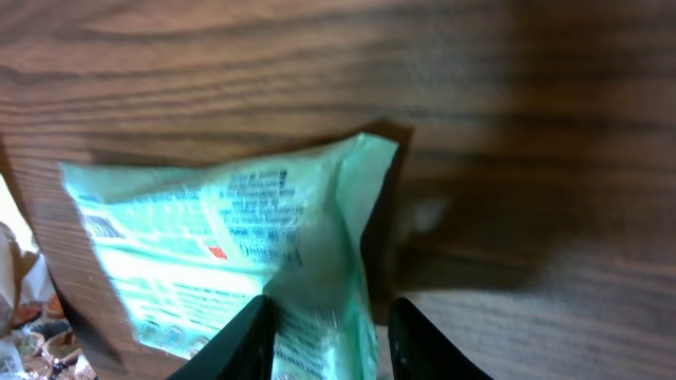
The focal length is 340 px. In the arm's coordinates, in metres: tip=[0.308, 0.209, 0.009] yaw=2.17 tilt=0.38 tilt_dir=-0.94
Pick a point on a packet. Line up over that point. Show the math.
Packet: pixel (214, 235)
Going straight down, the gripper lands at: (334, 314)
Offset right in the picture ≈ -0.033 m
Offset up in the picture ≈ 0.021 m
Picture right, in the arm's axes = (cos(yaw), sin(yaw)) = (cos(2.17), sin(2.17)) = (-0.564, 0.826)
Picture up, in the arm's axes = (-sin(yaw), cos(yaw)) = (-0.826, -0.564)
Move = offset right × picture right + offset up × picture up = -0.033 × (-0.564, 0.826) + 0.021 × (-0.826, -0.564) = (0.001, -0.039) m
New position = tip + move = (0.308, 0.209) + (0.001, -0.039) = (0.309, 0.170) m
Distance to move = √(0.001² + (-0.039)²) = 0.039 m
Lined up before moving (within 0.02 m)? 0.039 ≥ 0.02, so no
